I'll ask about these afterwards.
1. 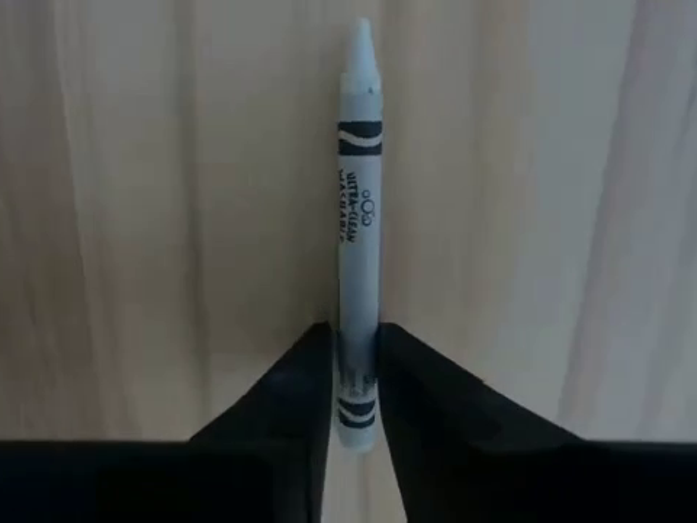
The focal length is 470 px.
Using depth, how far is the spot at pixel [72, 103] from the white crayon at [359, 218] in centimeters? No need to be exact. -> about 5 centimetres
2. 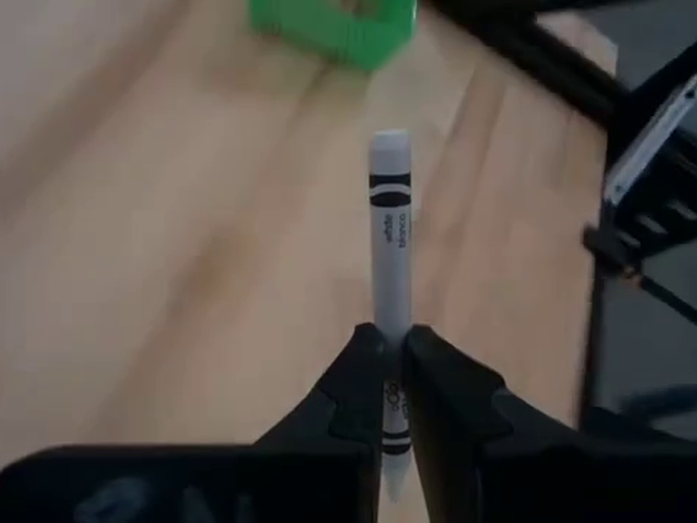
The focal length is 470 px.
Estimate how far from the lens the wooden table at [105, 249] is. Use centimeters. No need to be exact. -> about 31 centimetres
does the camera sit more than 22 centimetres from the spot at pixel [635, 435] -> yes
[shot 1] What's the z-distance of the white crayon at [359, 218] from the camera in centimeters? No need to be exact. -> about 8 centimetres
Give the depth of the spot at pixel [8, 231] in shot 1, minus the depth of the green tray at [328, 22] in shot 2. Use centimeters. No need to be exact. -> -33 centimetres
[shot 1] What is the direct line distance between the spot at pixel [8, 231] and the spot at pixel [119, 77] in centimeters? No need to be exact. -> about 3 centimetres
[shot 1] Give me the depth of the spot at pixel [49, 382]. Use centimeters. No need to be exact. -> about 9 centimetres
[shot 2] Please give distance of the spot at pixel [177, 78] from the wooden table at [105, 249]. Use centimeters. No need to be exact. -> about 16 centimetres
